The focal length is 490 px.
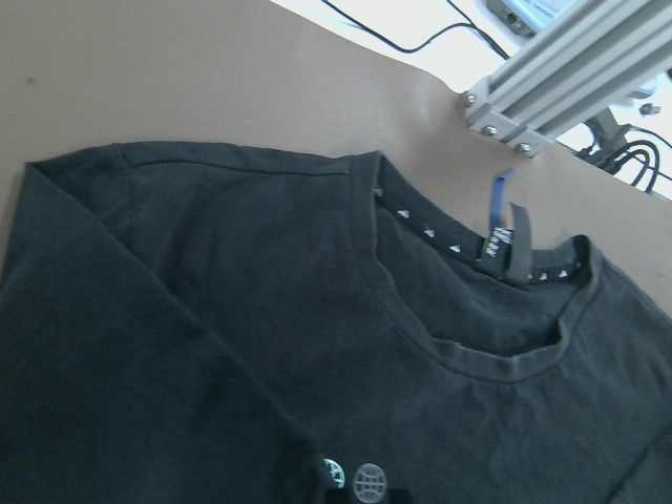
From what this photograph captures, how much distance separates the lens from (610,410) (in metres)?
0.325

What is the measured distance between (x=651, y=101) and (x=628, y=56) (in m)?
0.562

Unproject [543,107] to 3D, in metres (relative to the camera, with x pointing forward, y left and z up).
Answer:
(0.319, -0.135, 0.096)

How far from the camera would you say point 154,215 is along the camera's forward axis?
0.732 feet

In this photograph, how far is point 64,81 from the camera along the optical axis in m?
0.230

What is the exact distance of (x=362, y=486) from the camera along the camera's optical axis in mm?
232

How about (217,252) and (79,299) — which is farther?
(217,252)

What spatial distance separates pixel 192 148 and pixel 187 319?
0.281 ft

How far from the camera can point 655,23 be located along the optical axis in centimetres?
25.3

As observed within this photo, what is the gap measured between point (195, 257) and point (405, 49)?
0.387 metres

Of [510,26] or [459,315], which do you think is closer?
[459,315]

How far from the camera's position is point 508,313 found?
30.5 centimetres

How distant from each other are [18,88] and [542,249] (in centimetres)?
32.7

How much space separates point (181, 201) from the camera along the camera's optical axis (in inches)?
9.12

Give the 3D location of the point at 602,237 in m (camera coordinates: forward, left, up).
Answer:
(0.388, -0.211, 0.014)

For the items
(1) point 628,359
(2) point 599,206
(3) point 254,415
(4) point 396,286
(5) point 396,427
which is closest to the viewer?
(3) point 254,415

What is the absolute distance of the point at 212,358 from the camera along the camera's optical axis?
21.8 cm

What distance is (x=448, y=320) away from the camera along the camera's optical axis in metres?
0.285

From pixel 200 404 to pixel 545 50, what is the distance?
0.273 meters

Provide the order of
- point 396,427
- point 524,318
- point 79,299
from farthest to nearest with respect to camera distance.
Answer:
point 524,318, point 396,427, point 79,299

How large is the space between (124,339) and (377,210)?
153 millimetres

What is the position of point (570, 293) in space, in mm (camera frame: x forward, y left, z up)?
(340, -163, -27)

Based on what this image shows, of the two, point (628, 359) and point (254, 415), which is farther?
point (628, 359)
